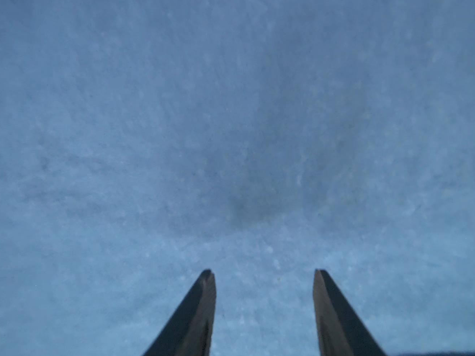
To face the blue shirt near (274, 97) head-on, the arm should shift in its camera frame up.
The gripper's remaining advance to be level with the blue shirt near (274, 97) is three centimetres.
